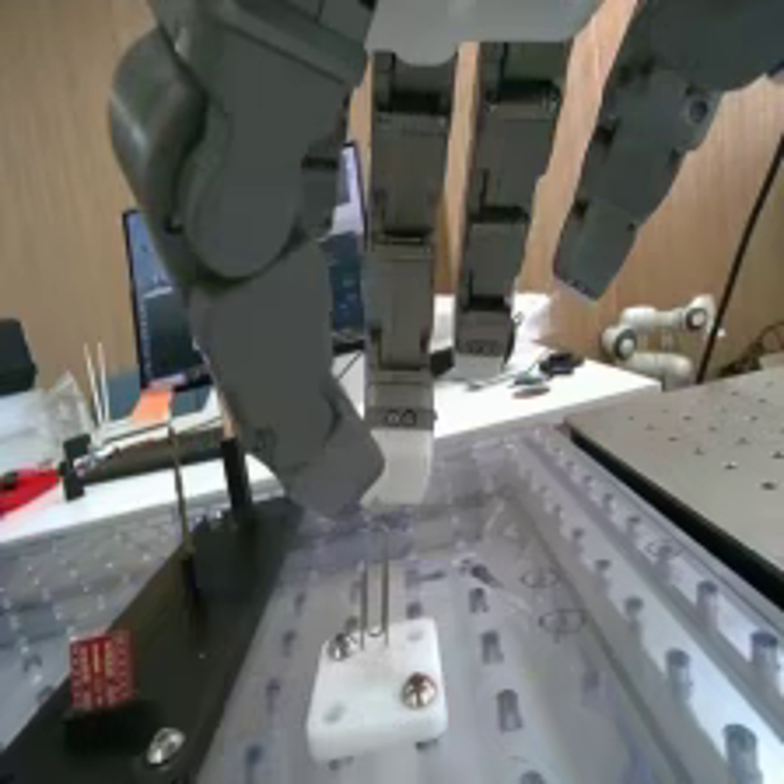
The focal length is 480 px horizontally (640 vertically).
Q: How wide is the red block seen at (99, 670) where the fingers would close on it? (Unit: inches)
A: Around 0.7 in.
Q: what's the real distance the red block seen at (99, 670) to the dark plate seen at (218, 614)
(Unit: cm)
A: Around 5.2 cm.
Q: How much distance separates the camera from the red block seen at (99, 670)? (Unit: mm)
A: Around 150 mm.
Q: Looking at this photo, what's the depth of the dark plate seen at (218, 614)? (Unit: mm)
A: Around 198 mm.
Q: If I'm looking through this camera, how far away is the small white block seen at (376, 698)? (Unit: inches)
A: Around 5.4 in.
